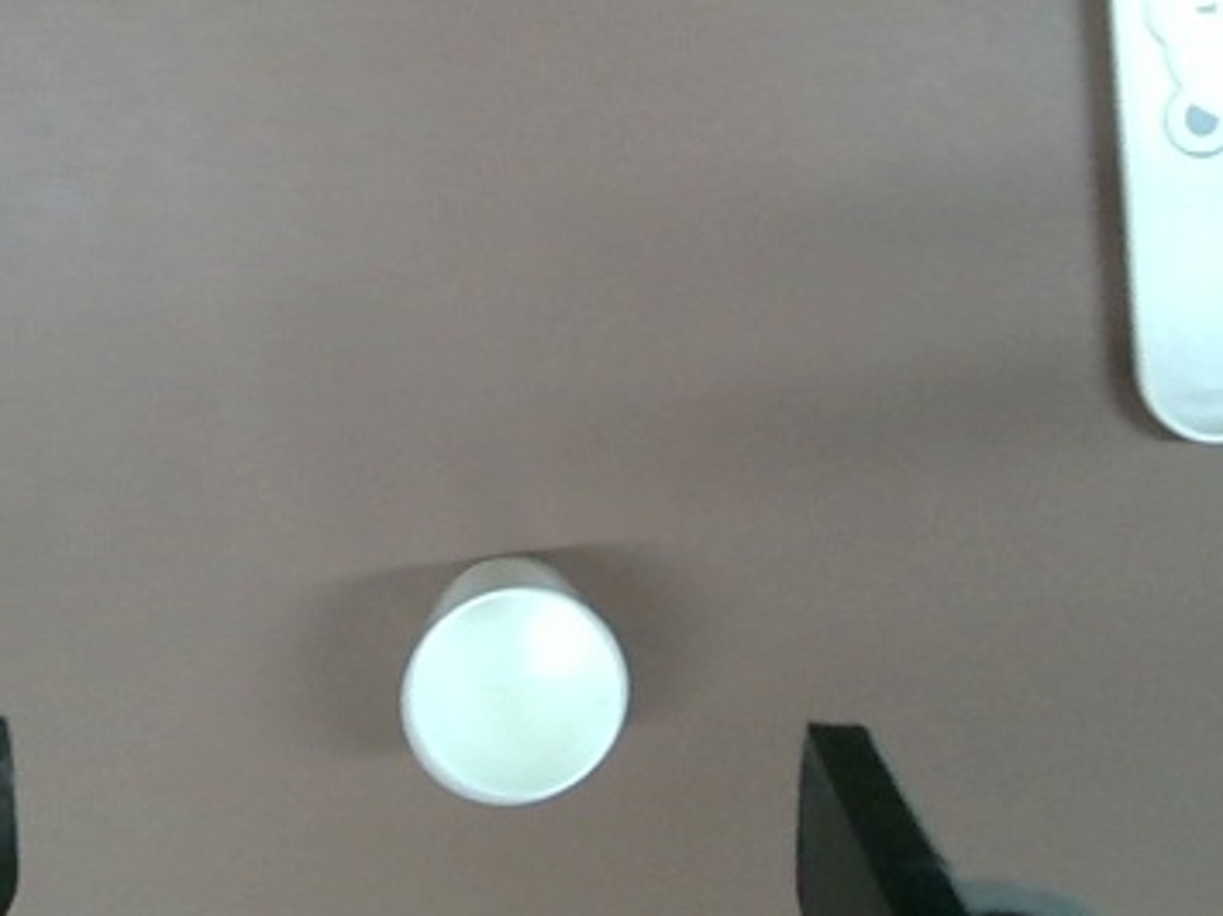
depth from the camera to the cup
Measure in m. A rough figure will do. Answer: 0.48 metres
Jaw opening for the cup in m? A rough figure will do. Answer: 0.08 metres
